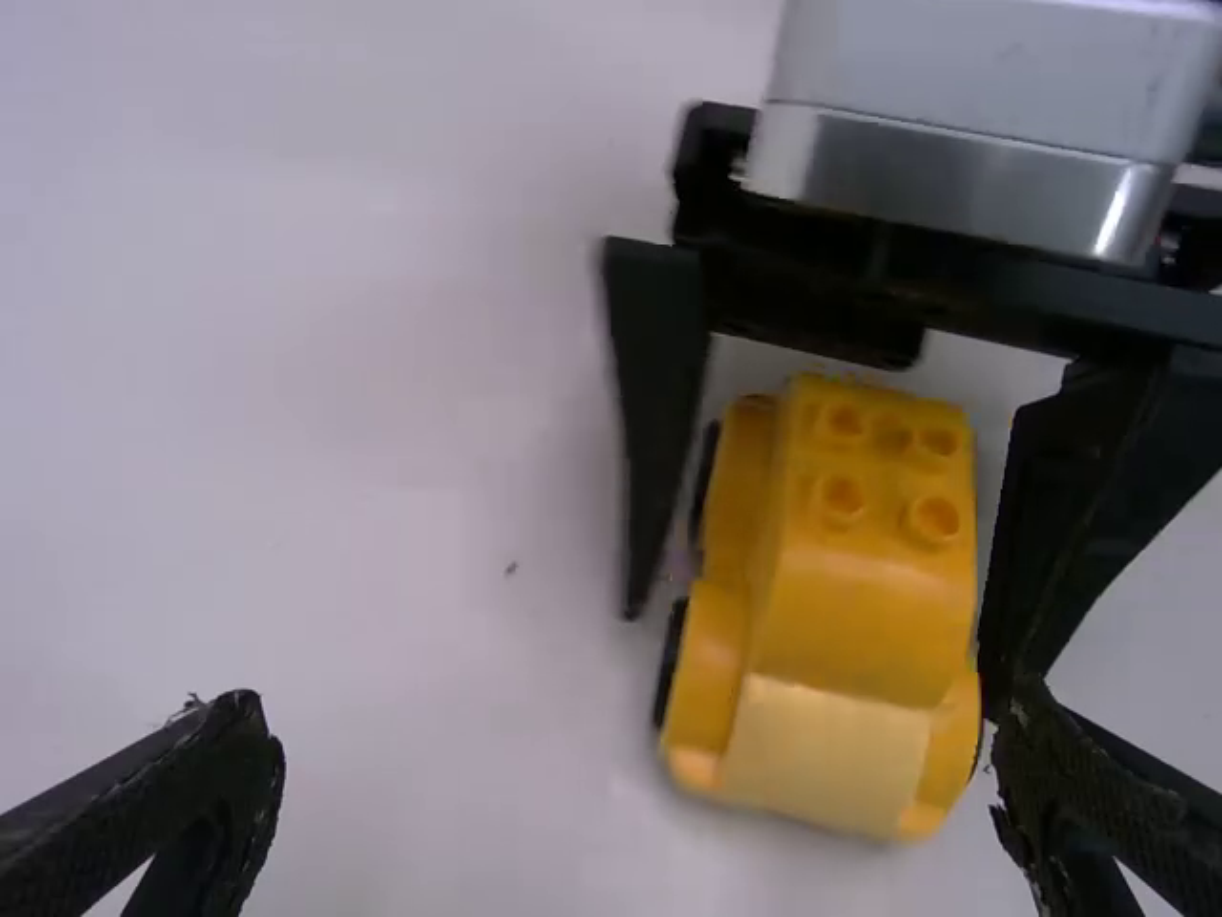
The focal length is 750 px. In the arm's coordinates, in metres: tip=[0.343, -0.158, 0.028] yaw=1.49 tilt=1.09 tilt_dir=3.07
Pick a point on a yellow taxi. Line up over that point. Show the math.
Yellow taxi: at (860, 619)
Where the gripper would land: (637, 834)
Gap right in the image: about 0.036 m
Gap up in the image: about 0.022 m
Image right, in the arm's axes = (cos(yaw), sin(yaw)) = (cos(1.49), sin(1.49)) = (0.081, 0.997)
Image up, in the arm's axes = (-sin(yaw), cos(yaw)) = (-0.997, 0.081)
Move = gap right * image right + gap up * image up = 0.036 * (0.081, 0.997) + 0.022 * (-0.997, 0.081) = (-0.019, 0.038) m
New position = tip + move = (0.343, -0.158) + (-0.019, 0.038) = (0.324, -0.120) m
Distance to move = sqrt((-0.019)^2 + 0.038^2) = 0.042 m
Lined up to begin with (within 0.02 m)? 0.042 >= 0.02, so no
